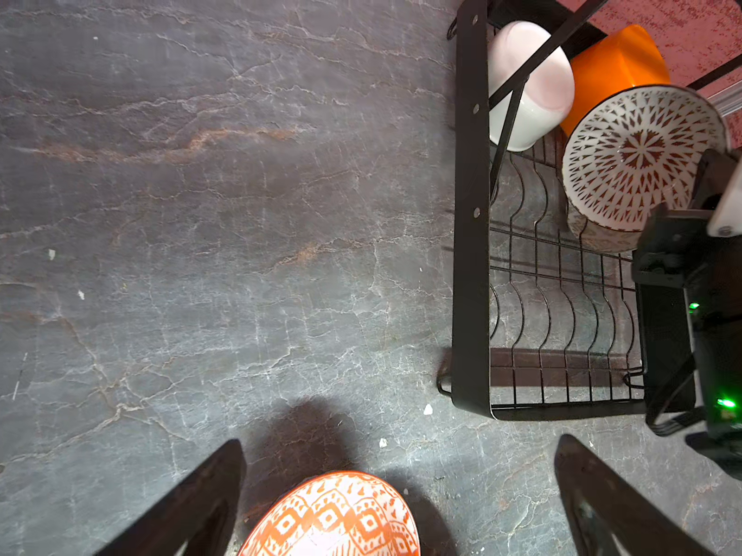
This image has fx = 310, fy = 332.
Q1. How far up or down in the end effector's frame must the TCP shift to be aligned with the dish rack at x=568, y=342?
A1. 6 inches down.

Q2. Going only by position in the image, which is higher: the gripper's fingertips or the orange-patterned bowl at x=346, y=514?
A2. The gripper's fingertips.

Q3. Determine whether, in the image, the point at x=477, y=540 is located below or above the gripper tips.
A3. Below.

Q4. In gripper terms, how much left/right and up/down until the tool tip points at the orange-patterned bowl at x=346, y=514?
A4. 2 inches to the left, then 7 inches down.

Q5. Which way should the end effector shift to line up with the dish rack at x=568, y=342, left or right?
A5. Right.

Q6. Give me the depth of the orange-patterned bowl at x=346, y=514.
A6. 9 inches.

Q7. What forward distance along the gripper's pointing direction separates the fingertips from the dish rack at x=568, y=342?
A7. 9 inches.

